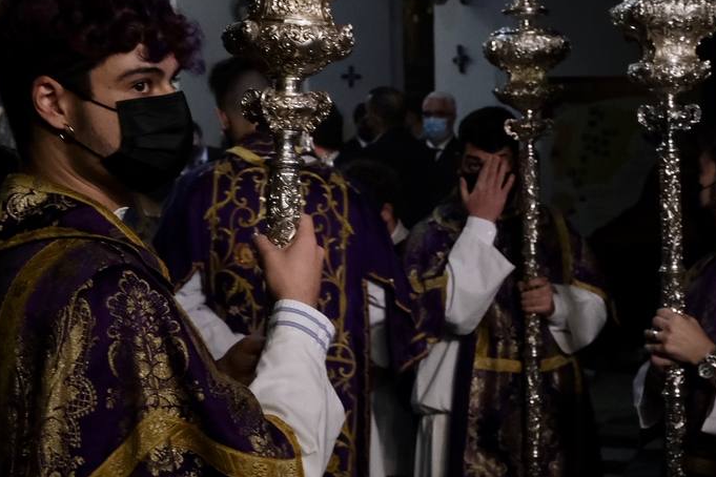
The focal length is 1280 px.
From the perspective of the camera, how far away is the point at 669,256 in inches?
105

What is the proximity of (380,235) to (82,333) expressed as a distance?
6.45 feet

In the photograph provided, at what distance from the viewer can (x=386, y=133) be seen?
8121 millimetres

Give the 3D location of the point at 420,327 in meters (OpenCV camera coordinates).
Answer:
(0.18, 0.25, 3.64)

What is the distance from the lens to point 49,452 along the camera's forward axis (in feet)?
5.17

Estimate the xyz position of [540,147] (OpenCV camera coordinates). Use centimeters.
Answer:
(126, -62, 884)

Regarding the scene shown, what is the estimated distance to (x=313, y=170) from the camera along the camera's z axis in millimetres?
3452

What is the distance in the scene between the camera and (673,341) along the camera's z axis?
8.99 feet

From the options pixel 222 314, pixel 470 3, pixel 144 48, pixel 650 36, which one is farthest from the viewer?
pixel 470 3

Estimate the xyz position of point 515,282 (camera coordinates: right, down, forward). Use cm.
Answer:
(46, 13, 372)

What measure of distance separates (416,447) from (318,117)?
233 cm

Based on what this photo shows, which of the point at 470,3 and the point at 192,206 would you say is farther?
the point at 470,3

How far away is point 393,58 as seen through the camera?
11.7 m

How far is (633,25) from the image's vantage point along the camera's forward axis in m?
2.61

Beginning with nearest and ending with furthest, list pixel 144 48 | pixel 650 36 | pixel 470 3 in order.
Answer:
1. pixel 144 48
2. pixel 650 36
3. pixel 470 3

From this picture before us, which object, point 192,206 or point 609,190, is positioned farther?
point 609,190

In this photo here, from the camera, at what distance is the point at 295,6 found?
1783 millimetres

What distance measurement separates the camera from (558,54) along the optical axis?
3203 mm

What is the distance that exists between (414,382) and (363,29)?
7.90m

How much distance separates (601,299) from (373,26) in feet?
26.0

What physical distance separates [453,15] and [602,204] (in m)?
1.76

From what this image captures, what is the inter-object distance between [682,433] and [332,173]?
127cm
